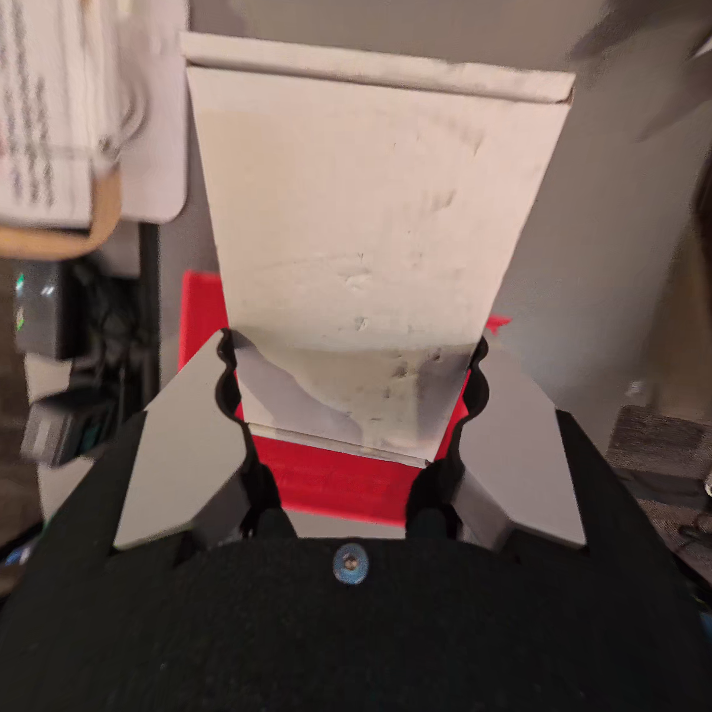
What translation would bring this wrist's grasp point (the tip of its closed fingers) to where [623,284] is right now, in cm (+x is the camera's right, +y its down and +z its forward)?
(29.9, -6.6, 18.0)

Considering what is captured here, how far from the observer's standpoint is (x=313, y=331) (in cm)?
12.0

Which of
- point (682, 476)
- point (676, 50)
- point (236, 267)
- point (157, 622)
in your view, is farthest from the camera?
point (682, 476)

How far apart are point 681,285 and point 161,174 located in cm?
63.5

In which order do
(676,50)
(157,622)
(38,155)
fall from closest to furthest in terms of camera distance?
1. (157,622)
2. (38,155)
3. (676,50)

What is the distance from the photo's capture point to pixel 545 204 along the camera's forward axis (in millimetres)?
320

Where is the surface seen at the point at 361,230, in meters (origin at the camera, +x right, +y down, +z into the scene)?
(0.002, -0.041, 0.097)

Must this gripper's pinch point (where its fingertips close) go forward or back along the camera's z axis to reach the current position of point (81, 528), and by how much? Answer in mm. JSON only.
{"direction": "back", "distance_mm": 95}

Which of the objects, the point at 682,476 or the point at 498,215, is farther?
the point at 682,476

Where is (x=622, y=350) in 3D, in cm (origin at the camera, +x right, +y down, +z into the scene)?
(31.2, -0.6, 34.9)

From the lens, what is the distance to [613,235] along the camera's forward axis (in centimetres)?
32.3

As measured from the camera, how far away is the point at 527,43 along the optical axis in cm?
29.0

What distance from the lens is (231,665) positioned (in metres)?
0.040

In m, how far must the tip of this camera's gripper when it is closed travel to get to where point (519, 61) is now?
0.349

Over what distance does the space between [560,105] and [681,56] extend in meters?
0.405

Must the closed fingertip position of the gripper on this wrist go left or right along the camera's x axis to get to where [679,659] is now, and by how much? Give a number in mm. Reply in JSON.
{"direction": "right", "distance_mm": 47}

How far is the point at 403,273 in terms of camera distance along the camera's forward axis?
10.2 centimetres

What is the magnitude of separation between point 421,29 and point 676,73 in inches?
9.84

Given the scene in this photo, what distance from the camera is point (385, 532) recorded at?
41.9 cm

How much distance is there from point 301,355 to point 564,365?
1.169 feet

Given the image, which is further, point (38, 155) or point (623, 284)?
point (623, 284)

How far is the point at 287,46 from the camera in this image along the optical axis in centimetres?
7.5

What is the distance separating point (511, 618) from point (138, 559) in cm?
6.3

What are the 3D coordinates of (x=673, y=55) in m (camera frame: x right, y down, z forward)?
(0.304, -0.287, 0.286)

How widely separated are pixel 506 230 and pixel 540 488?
7.2 cm

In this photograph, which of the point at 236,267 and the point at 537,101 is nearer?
the point at 537,101

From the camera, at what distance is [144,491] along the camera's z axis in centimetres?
6.4
